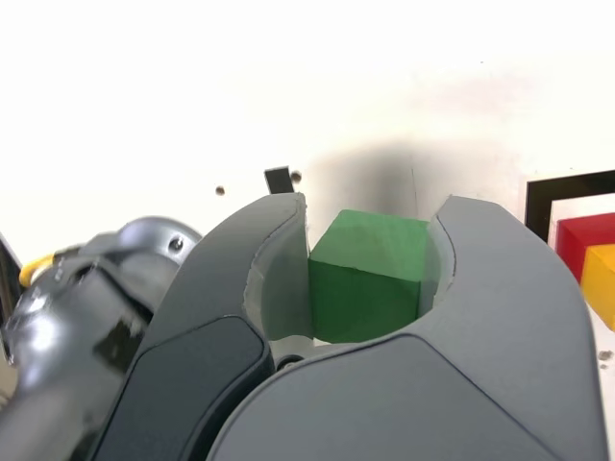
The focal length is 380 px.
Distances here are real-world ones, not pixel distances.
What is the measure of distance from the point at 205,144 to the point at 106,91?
0.08 meters

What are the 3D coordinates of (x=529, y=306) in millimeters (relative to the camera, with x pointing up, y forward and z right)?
(-13, 65, 40)

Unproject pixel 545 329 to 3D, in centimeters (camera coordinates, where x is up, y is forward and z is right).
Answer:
(-1.6, 6.1, 4.0)

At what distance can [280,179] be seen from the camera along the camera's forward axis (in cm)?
29.4

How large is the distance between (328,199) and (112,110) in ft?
0.58

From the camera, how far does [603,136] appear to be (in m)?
0.25

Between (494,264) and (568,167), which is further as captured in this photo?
(568,167)

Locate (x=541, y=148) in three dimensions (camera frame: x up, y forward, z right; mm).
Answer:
(57, 258, 164)

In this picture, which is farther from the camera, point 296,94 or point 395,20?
point 296,94

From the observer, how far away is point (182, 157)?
0.971 ft

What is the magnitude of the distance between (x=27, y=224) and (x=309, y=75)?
0.30 meters

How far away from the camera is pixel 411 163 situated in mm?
275

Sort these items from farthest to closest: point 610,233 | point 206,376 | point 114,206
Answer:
point 114,206 > point 610,233 > point 206,376

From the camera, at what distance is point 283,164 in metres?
0.29

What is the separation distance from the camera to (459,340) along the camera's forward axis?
2.39 inches

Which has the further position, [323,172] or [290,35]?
[323,172]

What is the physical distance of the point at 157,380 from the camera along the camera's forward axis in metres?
0.07

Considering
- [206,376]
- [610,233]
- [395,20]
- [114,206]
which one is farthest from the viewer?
[114,206]

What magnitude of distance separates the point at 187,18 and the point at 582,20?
0.799 ft

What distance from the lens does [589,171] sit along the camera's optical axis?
0.857 feet

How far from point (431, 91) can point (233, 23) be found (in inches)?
5.47

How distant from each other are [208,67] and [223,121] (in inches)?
1.48

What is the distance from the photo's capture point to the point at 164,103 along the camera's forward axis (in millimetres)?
276
